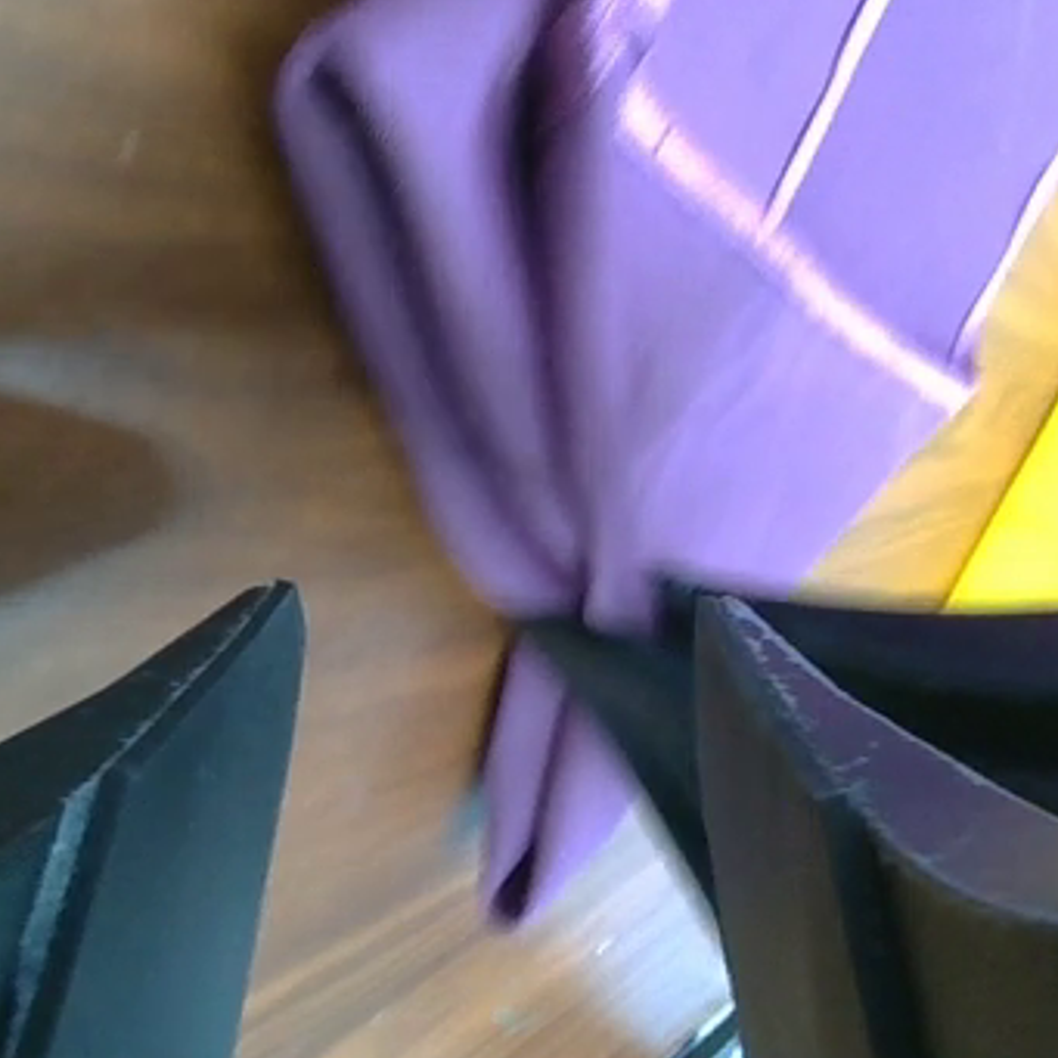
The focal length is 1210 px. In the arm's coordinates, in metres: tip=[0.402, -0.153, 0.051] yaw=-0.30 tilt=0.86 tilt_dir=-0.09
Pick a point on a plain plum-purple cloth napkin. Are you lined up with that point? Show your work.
Plain plum-purple cloth napkin: pixel (674, 162)
Where the gripper would land if lowered straight down: (284, 468)
Gap right in the picture: about 0.087 m
Gap up in the picture: about 0.013 m
Picture right, in the arm's axes = (cos(yaw), sin(yaw)) = (cos(-0.30), sin(-0.30)) = (0.955, -0.296)
Picture up, in the arm's axes = (-sin(yaw), cos(yaw)) = (0.296, 0.955)
Move = gap right * picture right + gap up * picture up = 0.087 * (0.955, -0.296) + 0.013 * (0.296, 0.955) = (0.087, -0.013) m
Goal = tip + move = (0.402, -0.153) + (0.087, -0.013) = (0.489, -0.166) m
Distance to move = sqrt(0.087^2 + (-0.013)^2) = 0.088 m
Lined up (within 0.02 m)? 0.088 >= 0.02, so no
